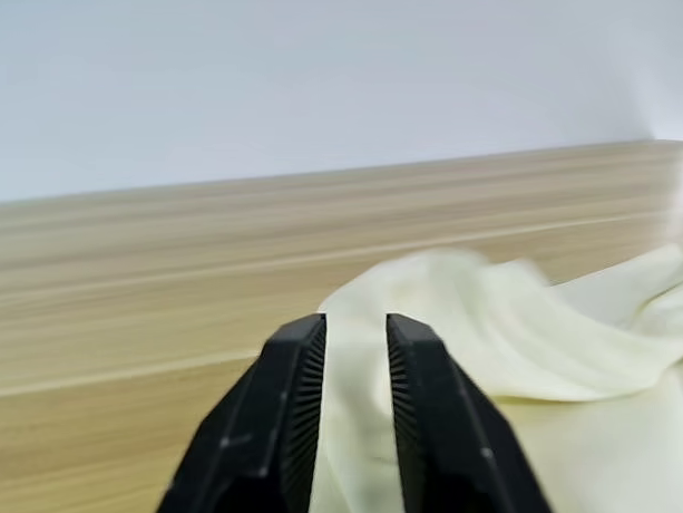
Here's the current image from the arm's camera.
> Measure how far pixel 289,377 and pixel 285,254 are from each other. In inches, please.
10.1 inches
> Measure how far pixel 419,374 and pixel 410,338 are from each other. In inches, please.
0.5 inches
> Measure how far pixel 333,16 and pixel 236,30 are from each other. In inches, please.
4.5 inches
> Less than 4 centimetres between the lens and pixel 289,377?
no
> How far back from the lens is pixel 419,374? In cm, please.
6.4 centimetres
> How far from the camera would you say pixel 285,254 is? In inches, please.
12.4 inches
